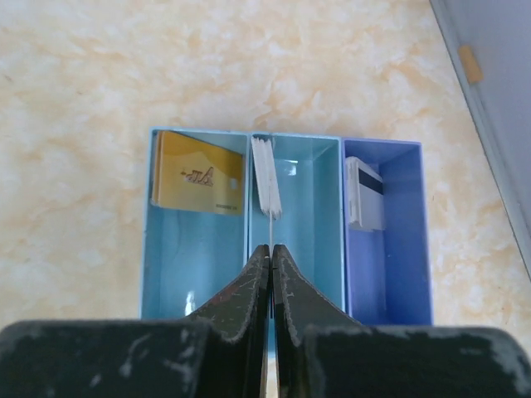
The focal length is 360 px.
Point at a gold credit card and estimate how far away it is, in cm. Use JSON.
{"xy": [199, 186], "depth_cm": 28.0}
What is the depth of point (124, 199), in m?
0.320
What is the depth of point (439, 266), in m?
0.377
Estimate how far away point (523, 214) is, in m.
0.431
